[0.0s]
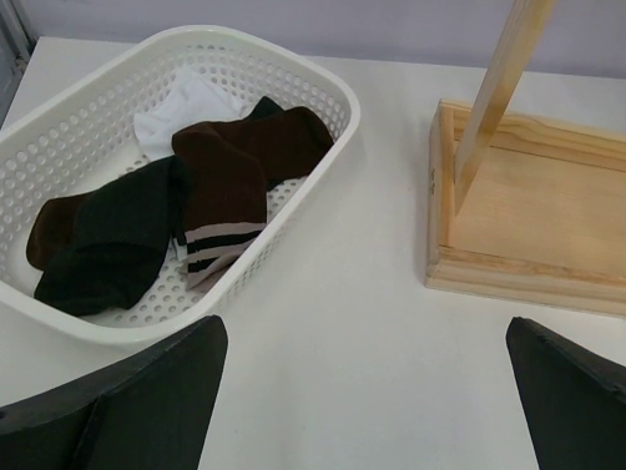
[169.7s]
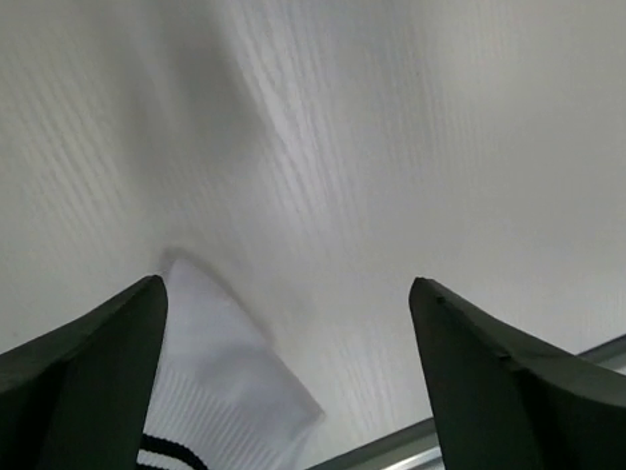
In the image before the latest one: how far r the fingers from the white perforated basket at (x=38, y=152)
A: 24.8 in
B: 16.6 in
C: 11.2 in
B
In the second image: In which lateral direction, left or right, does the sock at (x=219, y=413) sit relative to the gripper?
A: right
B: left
B
